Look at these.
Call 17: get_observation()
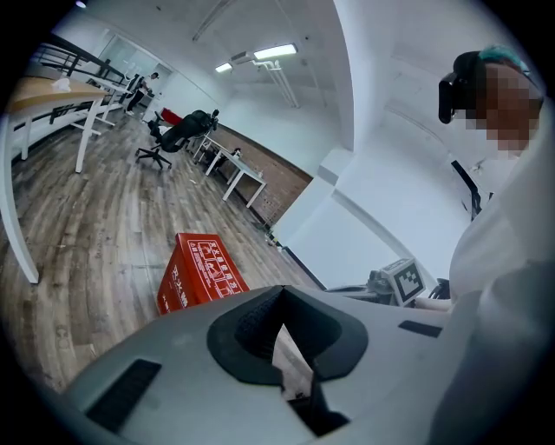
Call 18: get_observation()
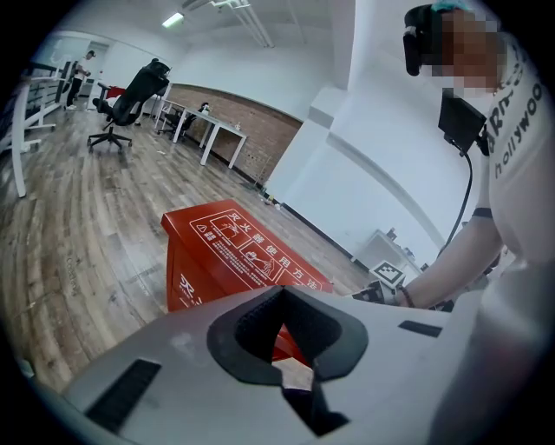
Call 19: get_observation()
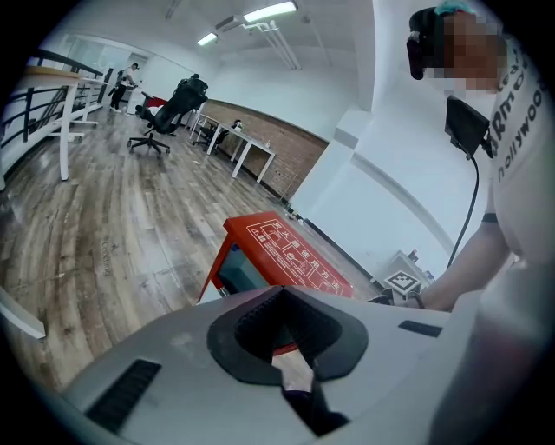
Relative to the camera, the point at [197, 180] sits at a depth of 144 cm.
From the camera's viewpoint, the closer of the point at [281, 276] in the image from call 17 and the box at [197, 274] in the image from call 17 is the box at [197, 274] in the image from call 17.
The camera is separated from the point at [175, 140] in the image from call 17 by 138 cm.
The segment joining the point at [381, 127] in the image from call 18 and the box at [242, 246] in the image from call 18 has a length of 246 cm.
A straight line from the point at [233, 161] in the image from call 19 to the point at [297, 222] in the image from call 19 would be 239 cm long.
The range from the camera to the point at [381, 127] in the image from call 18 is 143 cm.
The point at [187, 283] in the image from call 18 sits 23 cm from the camera.
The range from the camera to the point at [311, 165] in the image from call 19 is 227 cm.
